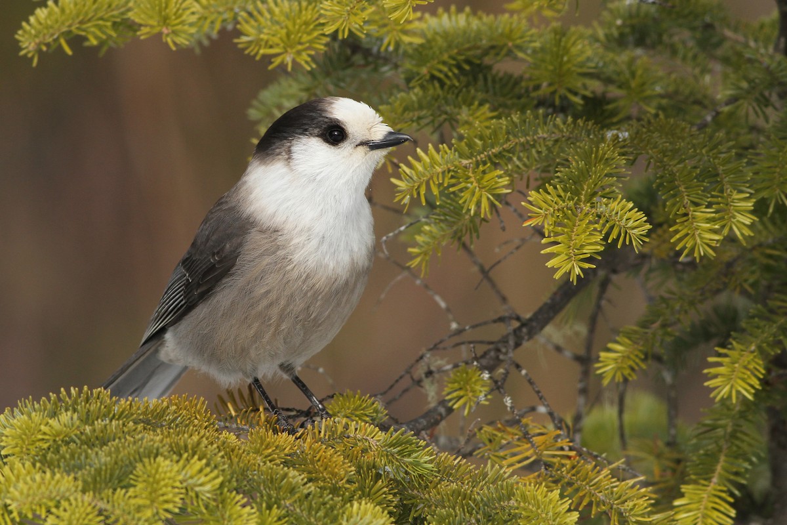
The true width of the bird is 9.7cm.
The distance between the lens and the bird is 62.9cm.
